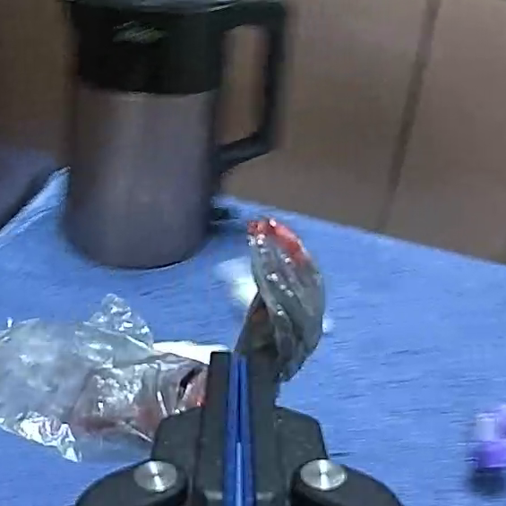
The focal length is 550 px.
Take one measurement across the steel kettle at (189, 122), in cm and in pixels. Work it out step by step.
Physical size ≈ 19.0 cm
Edge pixels: (71, 122), (277, 122)
Apparent size = 277 − 71 = 206 px
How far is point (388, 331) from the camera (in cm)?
45.3
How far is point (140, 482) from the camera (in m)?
0.08
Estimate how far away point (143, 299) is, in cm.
45.6
